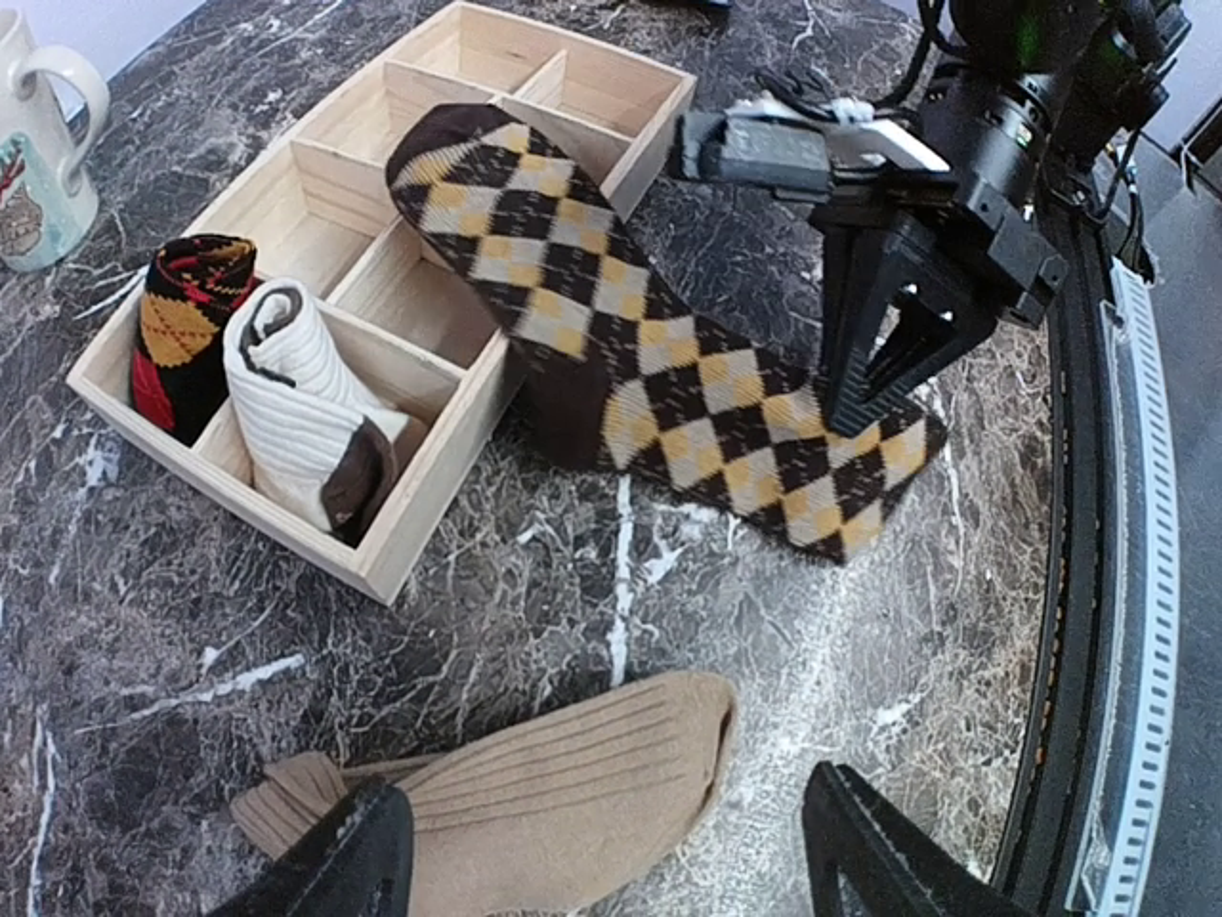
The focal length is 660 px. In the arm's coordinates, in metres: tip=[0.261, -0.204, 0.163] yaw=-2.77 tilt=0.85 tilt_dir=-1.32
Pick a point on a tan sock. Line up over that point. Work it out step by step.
Tan sock: at (558, 810)
Going straight down, the gripper lands at: (557, 773)
Error right in the picture ≈ 0.000 m
Error up in the picture ≈ -0.014 m
Picture right, in the arm's axes = (cos(yaw), sin(yaw)) = (cos(-2.77), sin(-2.77)) = (-0.932, -0.363)
Picture up, in the arm's axes = (-sin(yaw), cos(yaw)) = (0.363, -0.932)
Move = error right × picture right + error up × picture up = 0.000 × (-0.932, -0.363) + (-0.014) × (0.363, -0.932) = (-0.005, 0.013) m
New position = tip + move = (0.261, -0.204) + (-0.005, 0.013) = (0.256, -0.191) m
Distance to move = √((-0.005)² + 0.013²) = 0.014 m
Lined up before the move (within 0.02 m)? 0.014 < 0.02, so yes
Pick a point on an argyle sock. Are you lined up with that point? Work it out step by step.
Argyle sock: at (642, 390)
Going straight down, the gripper lands at: (557, 773)
Error right in the picture ≈ 0.032 m
Error up in the picture ≈ 0.146 m
Picture right, in the arm's axes = (cos(yaw), sin(yaw)) = (cos(-2.77), sin(-2.77)) = (-0.932, -0.363)
Picture up, in the arm's axes = (-sin(yaw), cos(yaw)) = (0.363, -0.932)
Move = error right × picture right + error up × picture up = 0.032 × (-0.932, -0.363) + 0.146 × (0.363, -0.932) = (0.023, -0.148) m
New position = tip + move = (0.261, -0.204) + (0.023, -0.148) = (0.284, -0.352) m
Distance to move = √(0.023² + (-0.148)²) = 0.150 m
Lined up (within 0.02 m)? 0.150 ≥ 0.02, so no
